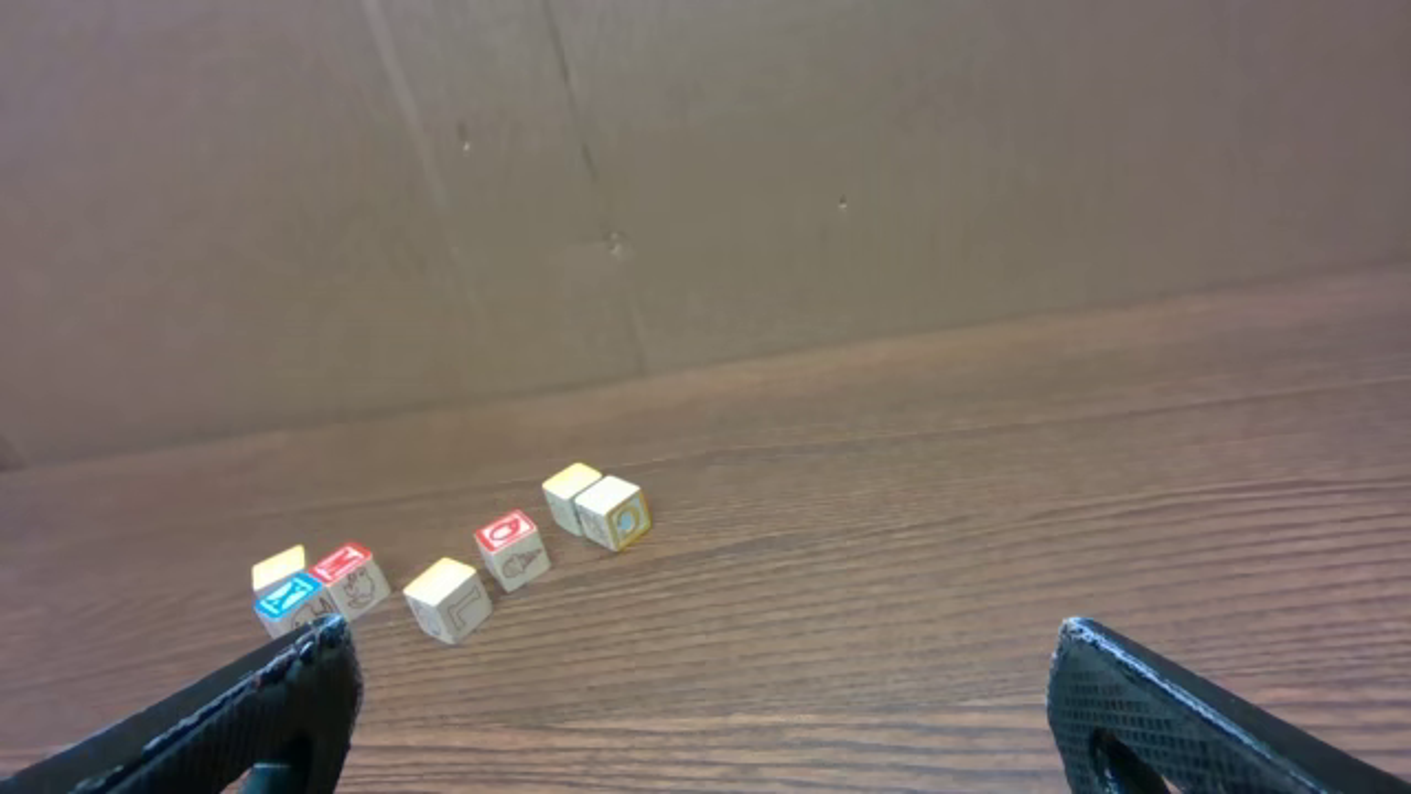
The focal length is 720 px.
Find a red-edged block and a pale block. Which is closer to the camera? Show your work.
Red-edged block: pixel (349, 574), depth: about 41.7 cm
Pale block: pixel (448, 598), depth: about 37.8 cm
Comparison: 37.8 < 41.7
Answer: pale block
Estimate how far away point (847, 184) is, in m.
0.56
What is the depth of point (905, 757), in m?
0.27
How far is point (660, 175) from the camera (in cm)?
58.0
